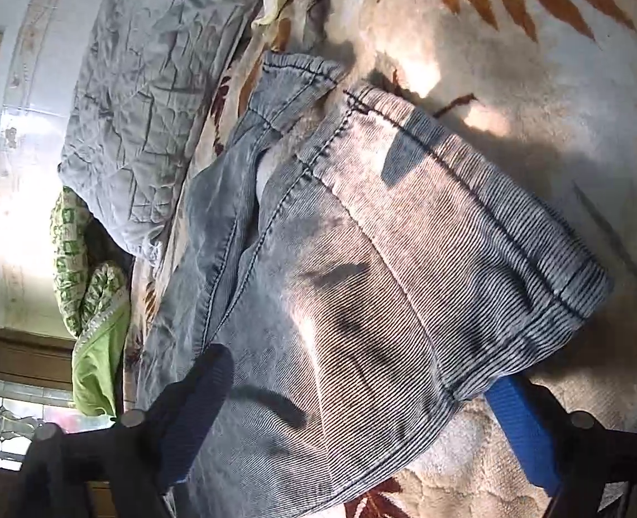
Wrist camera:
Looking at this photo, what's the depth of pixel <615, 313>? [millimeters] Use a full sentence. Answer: From where the picture was taken, pixel <615, 313> is about 74 millimeters away.
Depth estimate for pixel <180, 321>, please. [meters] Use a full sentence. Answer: In this image, the depth of pixel <180, 321> is roughly 0.381 meters.
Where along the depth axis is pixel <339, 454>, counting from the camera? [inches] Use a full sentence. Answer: Pixel <339, 454> appears at a camera distance of 5.1 inches.
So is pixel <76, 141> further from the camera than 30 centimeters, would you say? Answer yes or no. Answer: Yes.
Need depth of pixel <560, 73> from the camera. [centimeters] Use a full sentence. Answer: Looking through the camera, pixel <560, 73> is about 9.1 centimeters away.
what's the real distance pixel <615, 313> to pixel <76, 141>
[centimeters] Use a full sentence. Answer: distance from pixel <615, 313> to pixel <76, 141> is roughly 79.5 centimeters
